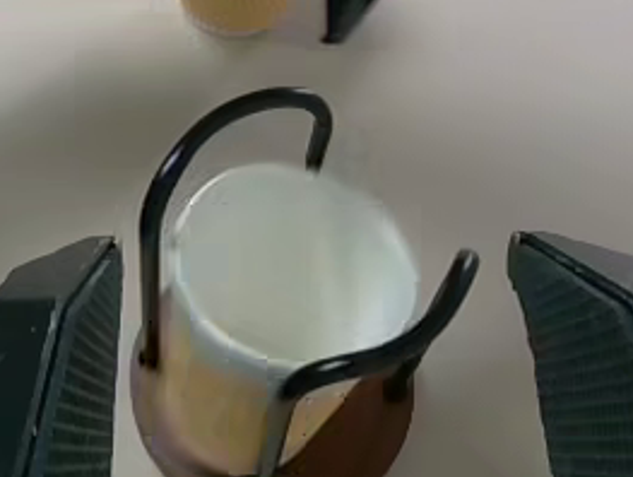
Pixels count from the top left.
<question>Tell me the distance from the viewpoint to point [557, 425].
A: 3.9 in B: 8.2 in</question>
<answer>A</answer>
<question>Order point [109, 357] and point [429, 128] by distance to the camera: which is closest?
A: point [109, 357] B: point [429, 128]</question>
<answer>A</answer>
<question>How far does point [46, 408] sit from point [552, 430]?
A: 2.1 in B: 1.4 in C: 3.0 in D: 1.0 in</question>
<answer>A</answer>
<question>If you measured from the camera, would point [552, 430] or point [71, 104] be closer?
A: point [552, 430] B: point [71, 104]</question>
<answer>A</answer>
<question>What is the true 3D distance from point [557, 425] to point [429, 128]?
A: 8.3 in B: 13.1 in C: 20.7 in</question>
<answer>B</answer>
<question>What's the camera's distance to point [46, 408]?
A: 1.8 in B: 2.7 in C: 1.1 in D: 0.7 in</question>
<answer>B</answer>
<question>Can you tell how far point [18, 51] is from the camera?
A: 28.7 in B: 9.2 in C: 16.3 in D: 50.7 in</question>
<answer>C</answer>
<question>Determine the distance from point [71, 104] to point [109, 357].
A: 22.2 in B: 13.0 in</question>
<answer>B</answer>
